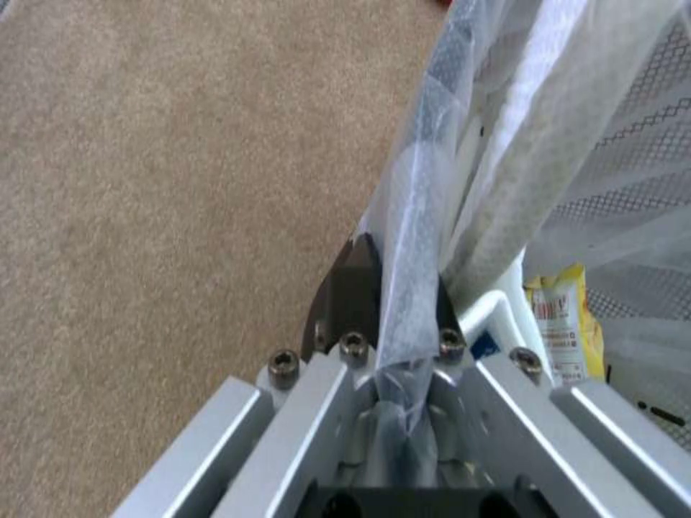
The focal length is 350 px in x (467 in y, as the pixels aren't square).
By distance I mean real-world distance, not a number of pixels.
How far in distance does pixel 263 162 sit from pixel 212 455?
36.5cm

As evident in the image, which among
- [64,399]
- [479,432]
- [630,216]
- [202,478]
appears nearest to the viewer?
[202,478]

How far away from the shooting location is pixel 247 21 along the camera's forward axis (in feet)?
1.542

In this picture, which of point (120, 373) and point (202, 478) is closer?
point (202, 478)

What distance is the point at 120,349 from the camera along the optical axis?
315 millimetres

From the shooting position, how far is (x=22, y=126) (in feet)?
1.187

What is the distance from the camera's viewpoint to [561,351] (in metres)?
0.204

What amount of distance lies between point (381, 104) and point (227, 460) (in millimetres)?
454

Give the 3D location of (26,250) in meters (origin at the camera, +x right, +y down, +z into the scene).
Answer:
(-0.296, -0.008, 0.324)

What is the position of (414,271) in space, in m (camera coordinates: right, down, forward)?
(0.020, 0.002, 0.102)

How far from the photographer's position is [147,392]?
309mm

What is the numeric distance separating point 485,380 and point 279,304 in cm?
29.5

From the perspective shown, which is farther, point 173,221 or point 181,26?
point 181,26

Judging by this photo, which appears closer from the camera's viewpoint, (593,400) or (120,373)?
(593,400)

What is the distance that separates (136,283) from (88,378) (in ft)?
0.238

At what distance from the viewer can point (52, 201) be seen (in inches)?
13.49

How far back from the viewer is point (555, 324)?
0.208 m

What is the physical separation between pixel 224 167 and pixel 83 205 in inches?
5.51

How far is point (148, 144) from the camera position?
1.254ft

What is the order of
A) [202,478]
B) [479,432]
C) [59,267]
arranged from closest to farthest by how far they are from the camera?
[202,478] → [479,432] → [59,267]

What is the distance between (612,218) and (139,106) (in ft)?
1.456

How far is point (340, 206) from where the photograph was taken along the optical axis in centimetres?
41.4

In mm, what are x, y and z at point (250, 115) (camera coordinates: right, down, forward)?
(-113, -132, 423)
